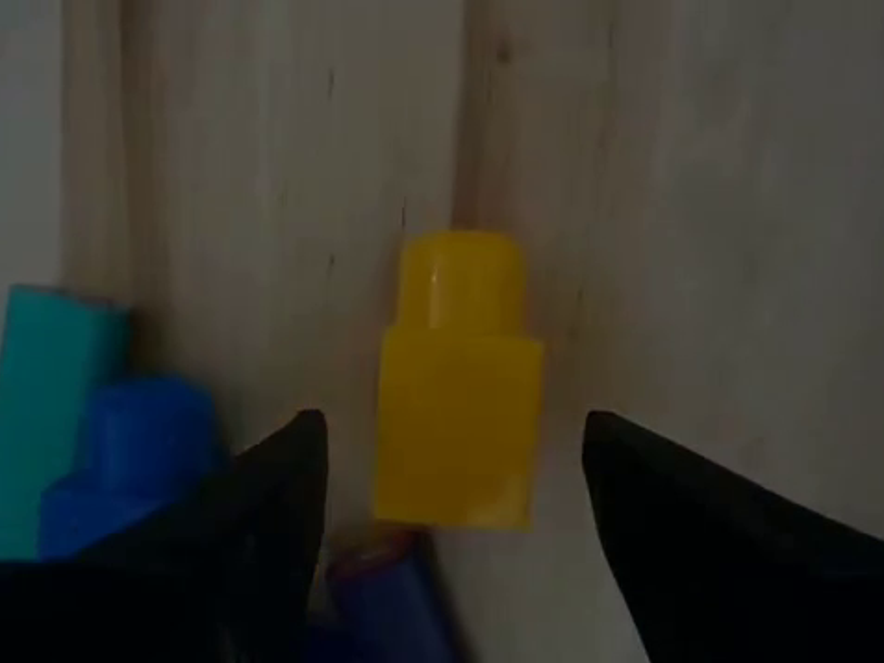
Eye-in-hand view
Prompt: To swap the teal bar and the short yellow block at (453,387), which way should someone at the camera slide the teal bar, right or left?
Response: right

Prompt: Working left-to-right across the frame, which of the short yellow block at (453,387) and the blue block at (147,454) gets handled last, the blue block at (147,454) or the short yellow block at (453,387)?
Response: the short yellow block

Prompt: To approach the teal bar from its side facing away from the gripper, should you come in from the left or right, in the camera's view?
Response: left

